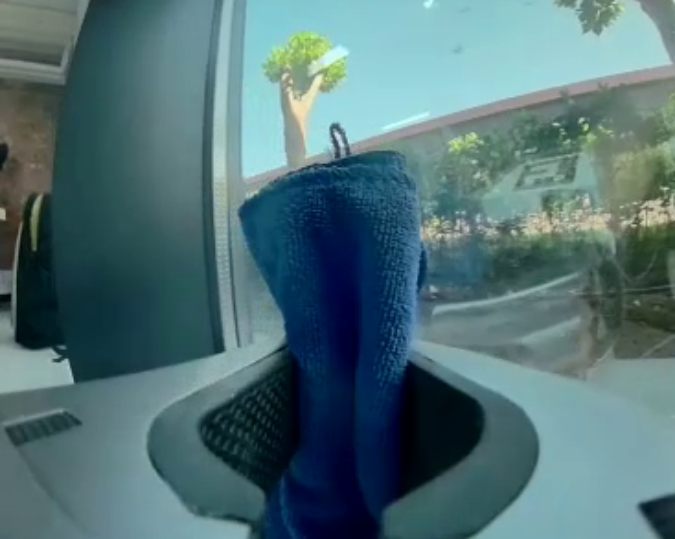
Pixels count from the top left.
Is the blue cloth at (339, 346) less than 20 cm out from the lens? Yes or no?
Yes.
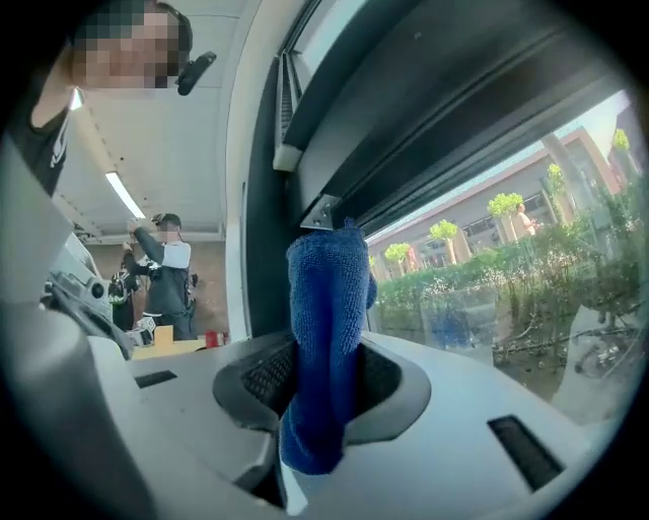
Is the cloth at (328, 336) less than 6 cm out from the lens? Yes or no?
No.
